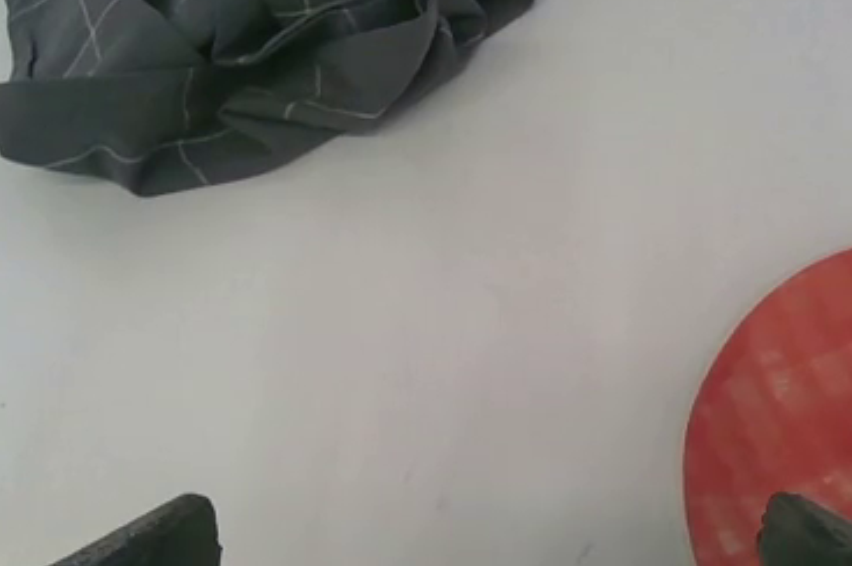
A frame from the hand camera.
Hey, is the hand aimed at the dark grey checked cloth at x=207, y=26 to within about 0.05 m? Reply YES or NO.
NO

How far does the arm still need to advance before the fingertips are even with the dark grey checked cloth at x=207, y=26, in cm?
26.3 cm

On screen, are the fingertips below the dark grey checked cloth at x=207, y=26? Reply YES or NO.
YES

